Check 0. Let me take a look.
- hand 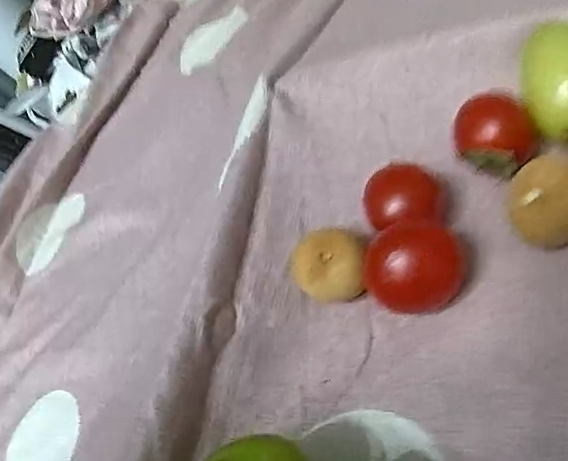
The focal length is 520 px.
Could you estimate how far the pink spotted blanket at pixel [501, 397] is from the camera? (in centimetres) 12.4cm
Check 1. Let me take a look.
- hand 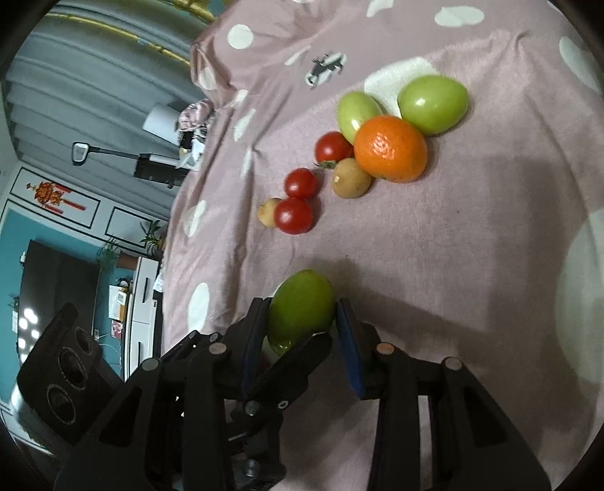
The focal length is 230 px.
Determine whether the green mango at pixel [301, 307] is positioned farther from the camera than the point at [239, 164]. no
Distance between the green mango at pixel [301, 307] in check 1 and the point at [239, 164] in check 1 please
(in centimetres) 26.3cm
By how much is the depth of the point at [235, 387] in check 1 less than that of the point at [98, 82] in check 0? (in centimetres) 37.0cm
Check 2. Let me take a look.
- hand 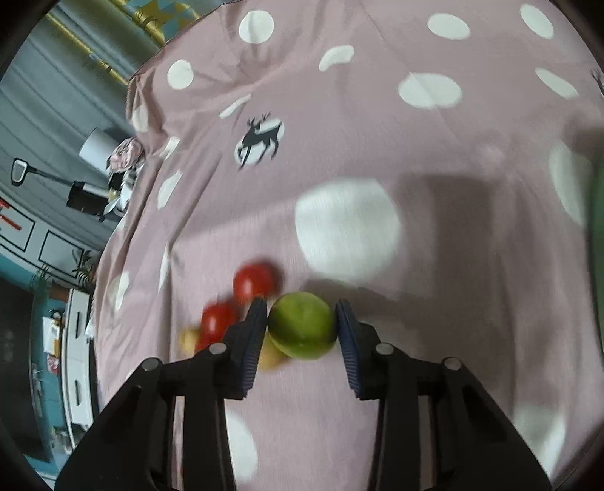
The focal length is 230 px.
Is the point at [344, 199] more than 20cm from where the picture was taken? no
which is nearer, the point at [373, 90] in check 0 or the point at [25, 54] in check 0 the point at [373, 90] in check 0
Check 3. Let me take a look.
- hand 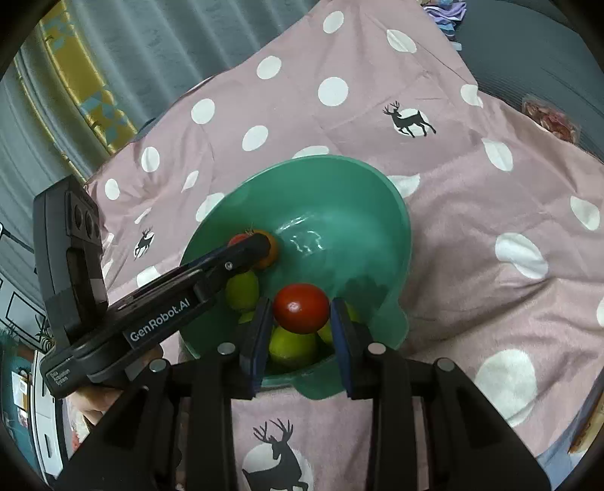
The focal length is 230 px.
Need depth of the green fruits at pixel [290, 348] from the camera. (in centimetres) 15.3cm
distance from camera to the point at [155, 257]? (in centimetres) 36.8cm
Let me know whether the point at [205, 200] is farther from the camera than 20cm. yes
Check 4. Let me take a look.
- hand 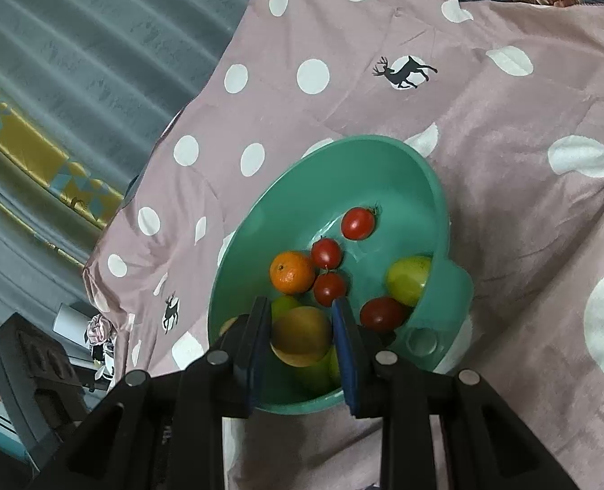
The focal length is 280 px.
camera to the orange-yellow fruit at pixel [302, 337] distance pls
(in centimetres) 11.6cm
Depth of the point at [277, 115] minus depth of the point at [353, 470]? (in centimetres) 36.2cm
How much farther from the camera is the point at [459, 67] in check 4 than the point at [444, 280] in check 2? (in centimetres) 16.5cm
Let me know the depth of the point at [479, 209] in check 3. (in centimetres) 20.2cm
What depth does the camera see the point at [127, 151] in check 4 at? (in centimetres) 82.4cm
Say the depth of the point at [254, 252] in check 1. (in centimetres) 20.0cm
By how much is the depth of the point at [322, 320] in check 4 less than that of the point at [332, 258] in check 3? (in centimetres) 10.7cm
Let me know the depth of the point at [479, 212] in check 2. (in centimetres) 9.5cm
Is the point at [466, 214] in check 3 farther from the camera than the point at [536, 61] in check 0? yes
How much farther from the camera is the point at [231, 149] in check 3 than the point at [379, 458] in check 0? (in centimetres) 34.5cm
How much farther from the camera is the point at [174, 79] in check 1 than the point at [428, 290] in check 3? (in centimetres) 57.8cm
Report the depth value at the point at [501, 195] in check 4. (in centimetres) 16.4cm
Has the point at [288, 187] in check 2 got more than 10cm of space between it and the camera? yes
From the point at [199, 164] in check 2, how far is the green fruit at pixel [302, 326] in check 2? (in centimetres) 28.5cm
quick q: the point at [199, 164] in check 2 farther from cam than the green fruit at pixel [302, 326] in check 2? yes
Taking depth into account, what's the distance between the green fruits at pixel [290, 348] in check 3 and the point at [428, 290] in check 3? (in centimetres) 12.1cm
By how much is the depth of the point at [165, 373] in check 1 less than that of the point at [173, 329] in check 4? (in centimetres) 37.9cm
